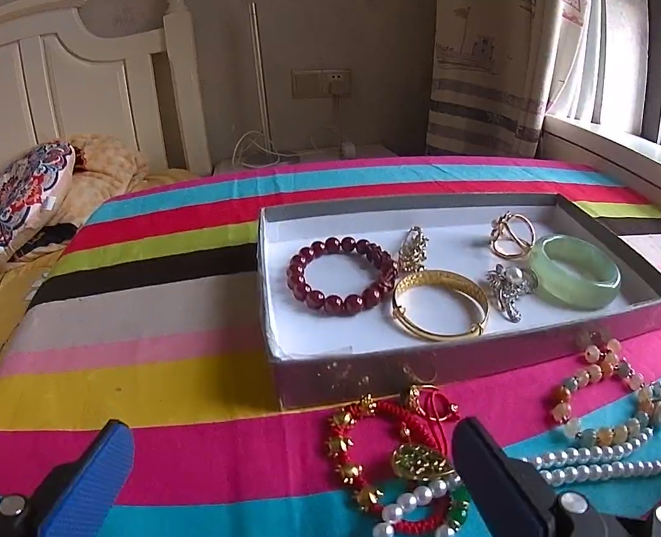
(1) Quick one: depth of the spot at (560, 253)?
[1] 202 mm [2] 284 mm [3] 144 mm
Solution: 2
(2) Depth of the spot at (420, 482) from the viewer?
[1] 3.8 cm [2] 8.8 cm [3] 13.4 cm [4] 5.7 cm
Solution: 3
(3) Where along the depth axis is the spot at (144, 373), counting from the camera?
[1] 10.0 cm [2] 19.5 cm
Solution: 2
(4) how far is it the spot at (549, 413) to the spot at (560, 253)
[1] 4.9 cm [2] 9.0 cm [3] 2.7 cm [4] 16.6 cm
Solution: 4
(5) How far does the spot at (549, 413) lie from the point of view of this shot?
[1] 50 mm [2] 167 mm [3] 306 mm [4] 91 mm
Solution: 2
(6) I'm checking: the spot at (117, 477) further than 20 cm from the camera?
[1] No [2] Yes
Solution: 1
